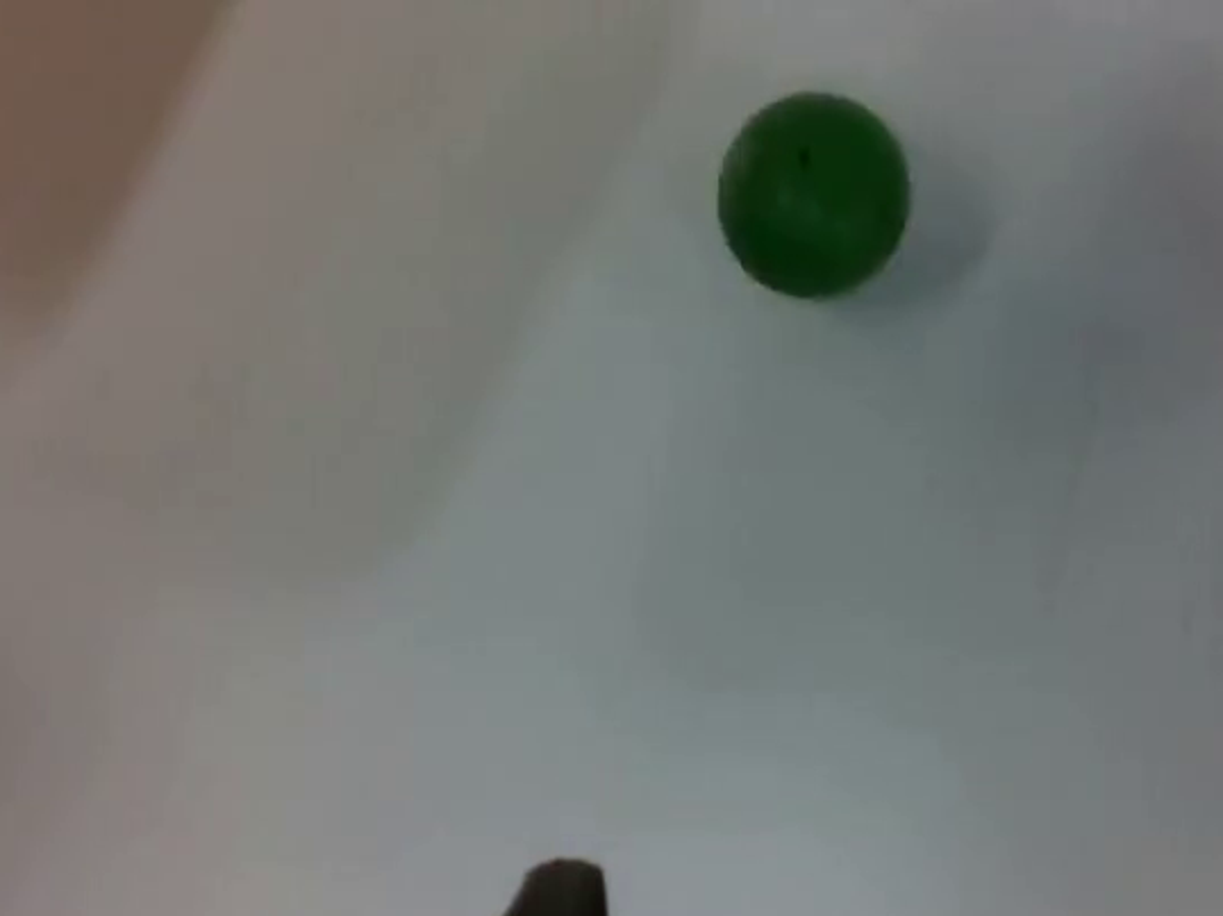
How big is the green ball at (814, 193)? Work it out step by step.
Real size: about 4.3 cm
Edges: (814, 94), (814, 296)
Size in the image = 296 - 94 = 202 px
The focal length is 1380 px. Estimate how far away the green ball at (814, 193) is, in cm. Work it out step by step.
Depth = focal length * real size / size in the image = 1380 * 4.3 / 202 = 29.4 cm
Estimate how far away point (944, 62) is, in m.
0.342
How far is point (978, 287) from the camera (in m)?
0.335
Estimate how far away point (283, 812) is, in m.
0.337
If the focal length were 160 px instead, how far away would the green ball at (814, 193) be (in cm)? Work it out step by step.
Depth = focal length * real size / size in the image = 160 * 4.3 / 202 = 3.4 cm
